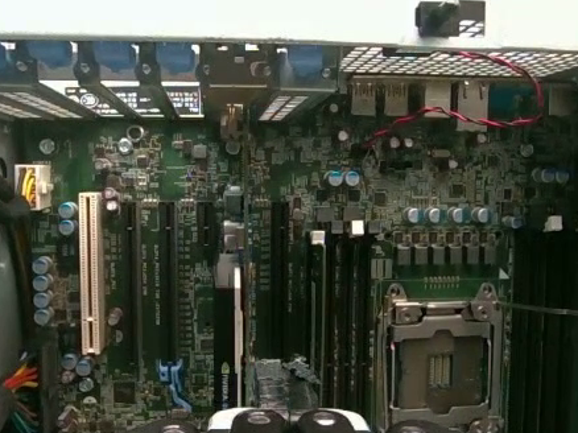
How far into the scene is pixel (x=29, y=17), counting from the camera?
12.7 cm

Range to the open processor socket near (x=436, y=361)?
30.8 cm

Find the distance between the gpu near (x=227, y=334) and the camera.
21.8 cm

Depth-wise, pixel (x=45, y=73) or the motherboard near (x=272, y=225): which comes first?
pixel (x=45, y=73)

Is pixel (x=388, y=38) less than 6 cm out from the lens?
no

